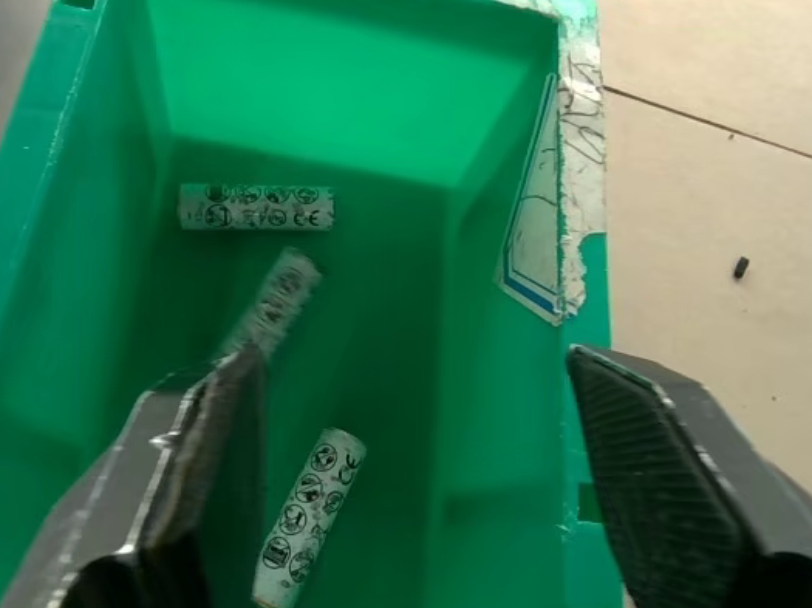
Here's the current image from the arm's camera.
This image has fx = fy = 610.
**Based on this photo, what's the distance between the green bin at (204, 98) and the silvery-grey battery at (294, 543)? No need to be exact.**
Roughly 138 mm

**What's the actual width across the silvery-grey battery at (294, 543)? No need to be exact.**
Roughly 15 mm

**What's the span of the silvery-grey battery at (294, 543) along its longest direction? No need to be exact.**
Roughly 50 mm

